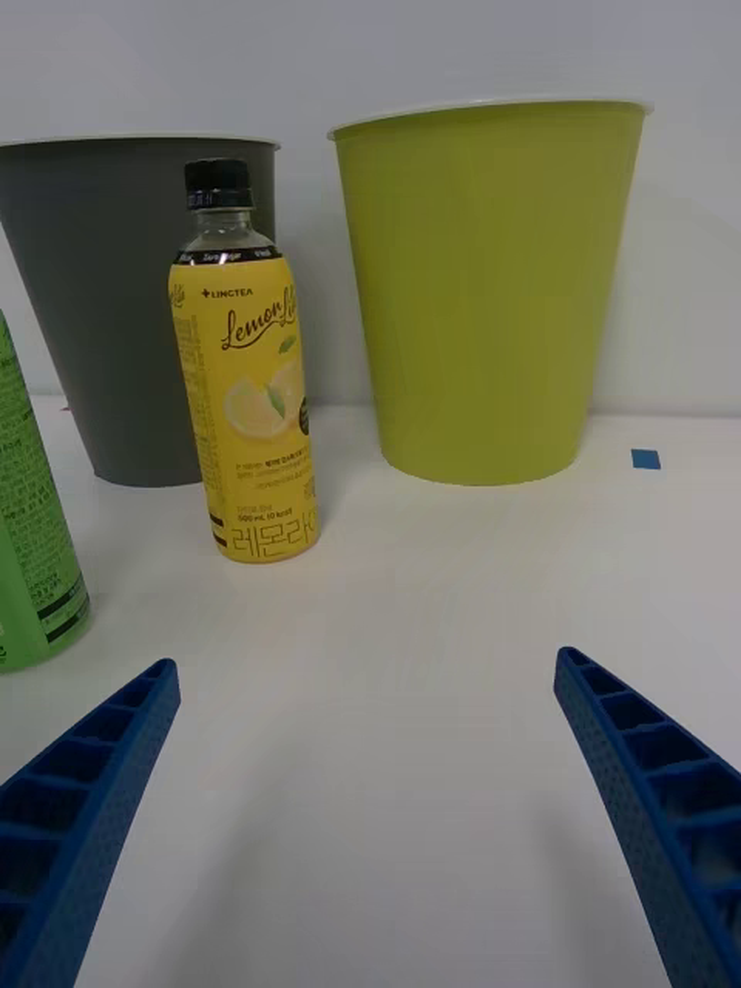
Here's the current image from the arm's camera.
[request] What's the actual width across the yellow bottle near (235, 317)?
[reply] roughly 6.0 cm
